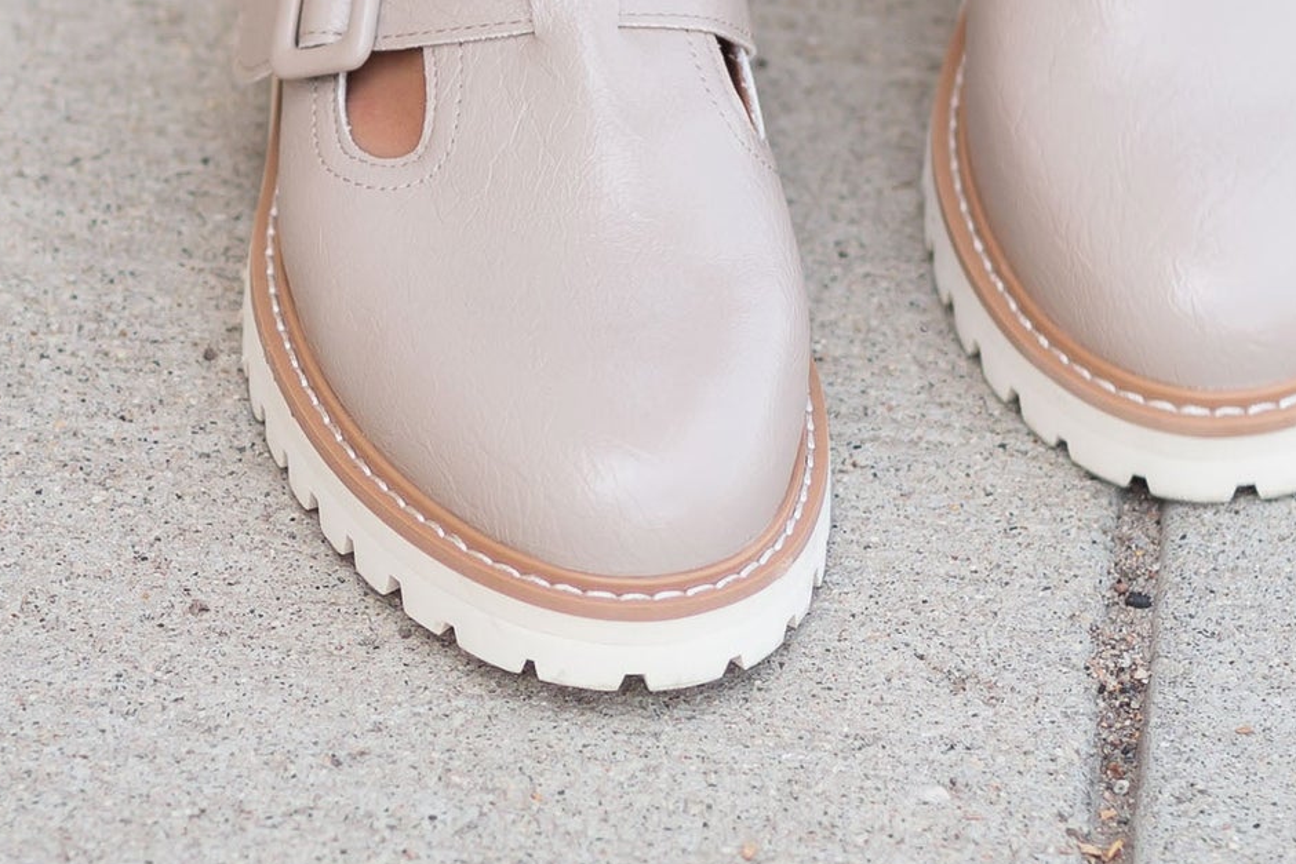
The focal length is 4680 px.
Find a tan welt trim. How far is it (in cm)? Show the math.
Position in the image: (476, 542)
Edge pixels: (265, 354), (754, 587)
Size in the image = sqrt((754 - 265)^2 + (587 - 354)^2) = 542 px
Physical size ≈ 9.8 cm
Depth = focal length * physical size / size in the image = 4680 * 9.8 / 542 = 84.6 cm
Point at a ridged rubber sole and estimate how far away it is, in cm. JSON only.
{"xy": [964, 291], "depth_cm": 90.2}
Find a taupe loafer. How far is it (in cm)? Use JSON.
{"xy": [1156, 21], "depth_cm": 88.2}
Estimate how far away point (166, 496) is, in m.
0.876
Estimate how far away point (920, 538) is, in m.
0.875
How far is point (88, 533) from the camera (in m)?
0.869
